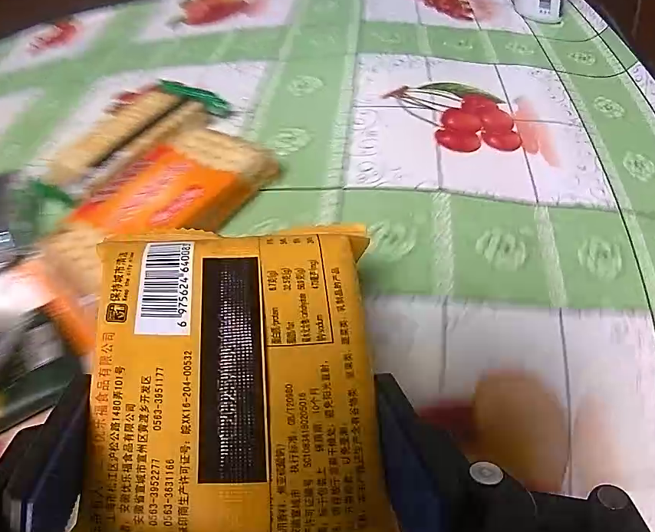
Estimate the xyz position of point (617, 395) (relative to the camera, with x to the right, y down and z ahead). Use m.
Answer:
(0.110, 0.046, 0.147)

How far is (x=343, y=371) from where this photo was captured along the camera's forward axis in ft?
0.38

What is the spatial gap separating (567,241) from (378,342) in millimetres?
100

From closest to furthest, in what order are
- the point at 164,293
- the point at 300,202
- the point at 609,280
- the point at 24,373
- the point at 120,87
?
1. the point at 164,293
2. the point at 24,373
3. the point at 609,280
4. the point at 300,202
5. the point at 120,87

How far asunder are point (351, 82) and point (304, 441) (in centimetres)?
23.3

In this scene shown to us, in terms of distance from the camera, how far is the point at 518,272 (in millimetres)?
184

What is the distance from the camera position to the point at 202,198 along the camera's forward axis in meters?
0.20

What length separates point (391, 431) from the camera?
3.98 inches

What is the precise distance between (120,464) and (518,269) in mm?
161

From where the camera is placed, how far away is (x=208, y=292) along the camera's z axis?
0.12 m

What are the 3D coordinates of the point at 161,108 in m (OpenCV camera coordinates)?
(-0.093, -0.092, 0.250)

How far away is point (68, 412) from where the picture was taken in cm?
9.1

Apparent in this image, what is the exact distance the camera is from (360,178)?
222 millimetres

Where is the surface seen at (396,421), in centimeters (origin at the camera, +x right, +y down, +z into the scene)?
(1.6, 3.4, 10.1)

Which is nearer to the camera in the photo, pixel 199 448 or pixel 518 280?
pixel 199 448

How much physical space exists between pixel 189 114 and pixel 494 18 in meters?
0.27

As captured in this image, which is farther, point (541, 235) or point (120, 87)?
point (120, 87)

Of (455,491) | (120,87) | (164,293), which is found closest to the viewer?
(455,491)

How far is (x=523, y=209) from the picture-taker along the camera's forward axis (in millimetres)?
205

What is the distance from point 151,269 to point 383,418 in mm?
72

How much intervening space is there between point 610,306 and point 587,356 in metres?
0.03

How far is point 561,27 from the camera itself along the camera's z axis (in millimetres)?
324

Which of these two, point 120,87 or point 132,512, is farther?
point 120,87
